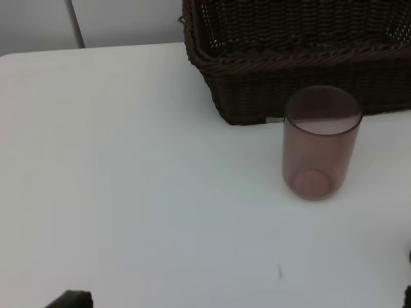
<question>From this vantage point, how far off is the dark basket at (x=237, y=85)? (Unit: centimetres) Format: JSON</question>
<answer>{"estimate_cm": 50}</answer>
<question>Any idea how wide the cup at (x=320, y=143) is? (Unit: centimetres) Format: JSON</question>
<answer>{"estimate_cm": 6}</answer>
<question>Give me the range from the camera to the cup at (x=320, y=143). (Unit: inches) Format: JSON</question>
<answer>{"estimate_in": 16}</answer>
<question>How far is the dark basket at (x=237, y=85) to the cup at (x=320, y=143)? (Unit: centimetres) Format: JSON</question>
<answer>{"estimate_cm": 13}</answer>
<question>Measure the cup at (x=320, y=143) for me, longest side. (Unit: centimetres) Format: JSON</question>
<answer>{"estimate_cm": 11}</answer>
